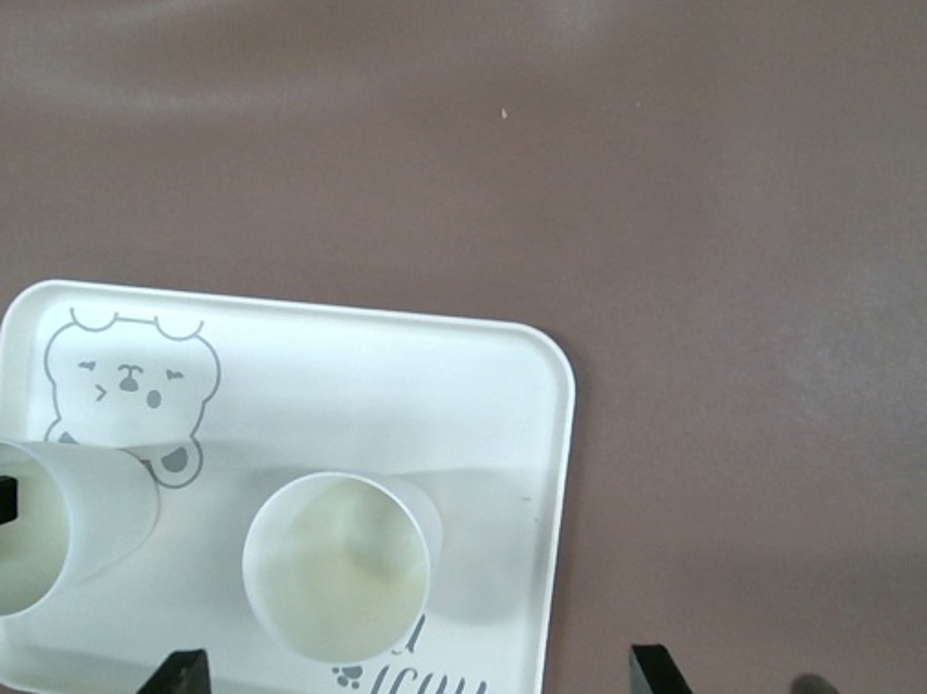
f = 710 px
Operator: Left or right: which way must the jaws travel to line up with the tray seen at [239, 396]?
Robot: Left.
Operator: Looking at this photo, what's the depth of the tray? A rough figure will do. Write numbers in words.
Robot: Three hundred seventy-three millimetres.
